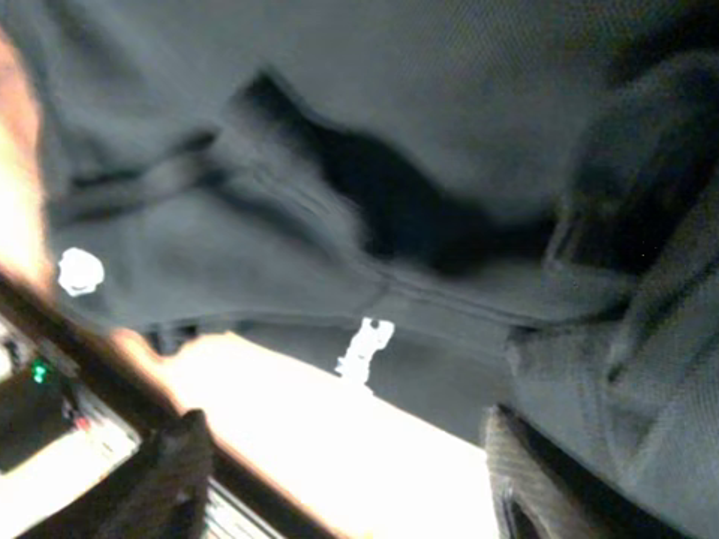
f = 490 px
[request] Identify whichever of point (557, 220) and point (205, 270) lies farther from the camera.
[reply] point (205, 270)
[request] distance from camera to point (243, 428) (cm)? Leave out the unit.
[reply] 27.7
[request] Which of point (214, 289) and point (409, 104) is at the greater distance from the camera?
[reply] point (214, 289)
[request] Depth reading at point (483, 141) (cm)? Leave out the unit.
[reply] 11.8
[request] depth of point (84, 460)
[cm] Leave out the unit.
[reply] 38.0
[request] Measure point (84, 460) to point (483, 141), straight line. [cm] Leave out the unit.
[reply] 40.6
